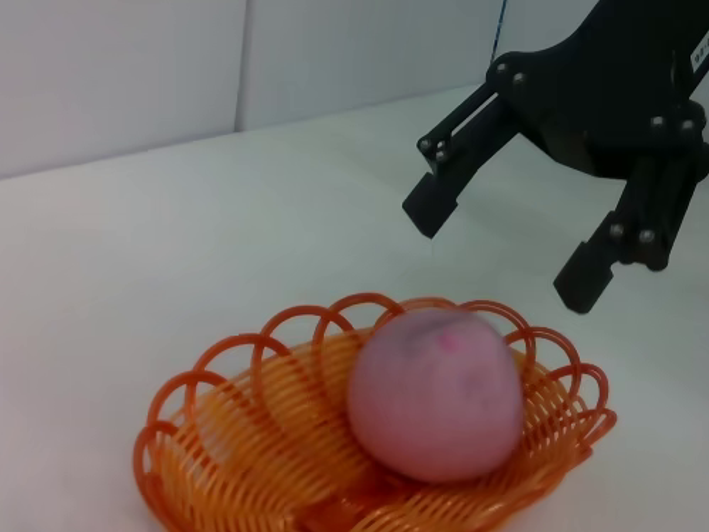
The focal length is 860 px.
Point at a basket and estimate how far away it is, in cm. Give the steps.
Pixel: (223, 451)
Opposite edges: (144, 428), (611, 428)
Span in the image = 611 - 144 = 467 px
True span: about 14.9 cm
Depth = focal length * true span / span in the image = 860 * 14.9 / 467 = 27.4 cm
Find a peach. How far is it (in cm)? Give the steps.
Pixel: (434, 397)
Opposite edges: (348, 407), (522, 382)
Span in the image = sqrt((522 - 348)^2 + (407 - 382)^2) = 176 px
True span: about 6.2 cm
Depth = focal length * true span / span in the image = 860 * 6.2 / 176 = 30.3 cm
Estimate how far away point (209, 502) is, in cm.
26.8
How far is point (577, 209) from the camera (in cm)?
60.0
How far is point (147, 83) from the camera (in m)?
0.544
